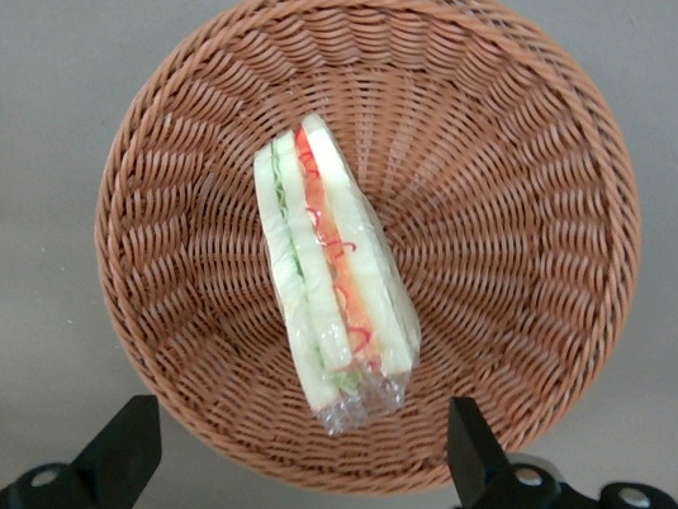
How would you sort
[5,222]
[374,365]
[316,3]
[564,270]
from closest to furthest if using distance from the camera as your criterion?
1. [374,365]
2. [316,3]
3. [564,270]
4. [5,222]

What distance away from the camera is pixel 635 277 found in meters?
0.257

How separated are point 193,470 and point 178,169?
230 millimetres

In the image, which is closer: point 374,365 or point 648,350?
point 374,365

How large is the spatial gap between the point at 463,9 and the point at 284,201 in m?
0.125

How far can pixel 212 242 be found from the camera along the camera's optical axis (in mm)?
311

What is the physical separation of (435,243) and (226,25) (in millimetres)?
168

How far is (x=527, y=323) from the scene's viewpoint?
1.005 feet

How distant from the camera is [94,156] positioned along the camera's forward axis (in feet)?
1.025

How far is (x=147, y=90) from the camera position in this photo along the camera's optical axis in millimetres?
246

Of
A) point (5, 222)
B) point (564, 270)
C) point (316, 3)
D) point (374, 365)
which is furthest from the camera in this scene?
point (5, 222)

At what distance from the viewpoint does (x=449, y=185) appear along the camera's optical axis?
0.953 feet

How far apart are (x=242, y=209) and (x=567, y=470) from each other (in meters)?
0.298

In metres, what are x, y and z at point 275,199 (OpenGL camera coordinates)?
(-0.033, 0.028, -0.253)

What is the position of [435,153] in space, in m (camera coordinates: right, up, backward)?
(0.057, 0.059, -0.287)

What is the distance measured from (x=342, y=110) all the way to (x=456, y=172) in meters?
0.076

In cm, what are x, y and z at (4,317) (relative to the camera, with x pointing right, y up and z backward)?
(-23.4, -4.4, -34.5)

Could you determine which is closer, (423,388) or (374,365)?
(374,365)

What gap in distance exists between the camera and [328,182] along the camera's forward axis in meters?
0.242

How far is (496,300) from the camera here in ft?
1.016

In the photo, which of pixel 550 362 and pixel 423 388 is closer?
pixel 550 362

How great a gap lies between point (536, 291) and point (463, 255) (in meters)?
0.052

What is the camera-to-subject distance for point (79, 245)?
1.078ft
